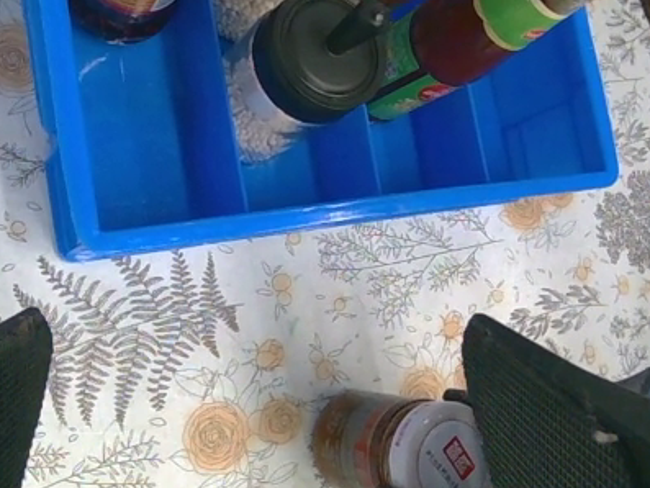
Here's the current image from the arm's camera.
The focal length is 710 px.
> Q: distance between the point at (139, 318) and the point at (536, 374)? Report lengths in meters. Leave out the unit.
0.305
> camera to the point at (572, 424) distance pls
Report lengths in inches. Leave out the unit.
3.9
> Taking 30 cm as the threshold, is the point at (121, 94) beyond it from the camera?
yes
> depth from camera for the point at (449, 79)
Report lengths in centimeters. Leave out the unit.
39.2
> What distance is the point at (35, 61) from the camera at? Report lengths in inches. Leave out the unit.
12.2
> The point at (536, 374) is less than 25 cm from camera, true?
yes
